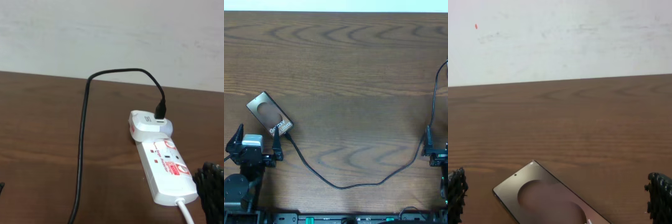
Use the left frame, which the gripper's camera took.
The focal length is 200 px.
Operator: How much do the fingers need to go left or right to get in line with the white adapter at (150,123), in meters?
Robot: 0.095 m right
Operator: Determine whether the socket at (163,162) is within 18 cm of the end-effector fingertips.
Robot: nope
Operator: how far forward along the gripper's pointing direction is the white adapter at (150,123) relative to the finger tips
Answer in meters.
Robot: 0.228 m
